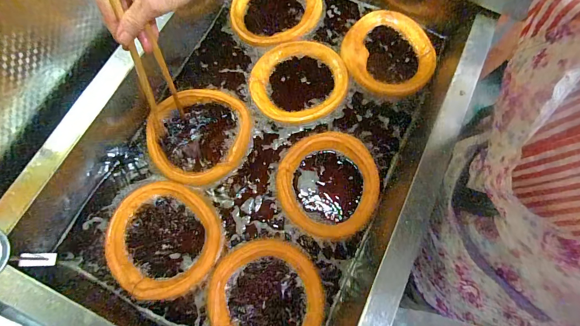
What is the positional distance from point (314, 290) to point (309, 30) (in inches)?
20.47

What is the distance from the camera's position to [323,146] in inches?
22.44

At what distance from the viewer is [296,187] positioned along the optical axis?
22.16 inches

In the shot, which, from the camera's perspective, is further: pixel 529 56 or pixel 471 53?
pixel 471 53

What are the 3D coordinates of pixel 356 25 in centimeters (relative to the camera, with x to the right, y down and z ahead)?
(14.4, -29.6, 65.3)

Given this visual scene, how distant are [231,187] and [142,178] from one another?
168 mm

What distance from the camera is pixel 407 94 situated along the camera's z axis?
62.0 centimetres

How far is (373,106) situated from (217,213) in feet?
1.21

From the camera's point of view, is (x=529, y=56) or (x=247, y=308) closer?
(x=529, y=56)

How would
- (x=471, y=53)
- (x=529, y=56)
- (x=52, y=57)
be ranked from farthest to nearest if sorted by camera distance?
(x=471, y=53)
(x=52, y=57)
(x=529, y=56)

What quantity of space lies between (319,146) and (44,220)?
1.618 ft

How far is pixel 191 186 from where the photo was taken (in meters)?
0.55

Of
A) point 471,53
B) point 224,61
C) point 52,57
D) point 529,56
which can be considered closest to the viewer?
point 529,56

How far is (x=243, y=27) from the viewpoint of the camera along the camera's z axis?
2.139 ft

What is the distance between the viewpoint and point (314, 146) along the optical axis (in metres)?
0.57

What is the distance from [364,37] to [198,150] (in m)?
0.42

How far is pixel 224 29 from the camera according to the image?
0.66 metres

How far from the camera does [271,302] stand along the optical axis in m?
0.51

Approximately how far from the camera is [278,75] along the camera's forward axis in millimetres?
627

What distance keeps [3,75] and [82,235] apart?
27.7 cm

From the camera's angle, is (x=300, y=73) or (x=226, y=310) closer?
(x=226, y=310)

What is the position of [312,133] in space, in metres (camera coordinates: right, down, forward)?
(0.043, -0.056, 0.587)

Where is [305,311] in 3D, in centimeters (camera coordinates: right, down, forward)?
(2.6, 24.8, 50.7)
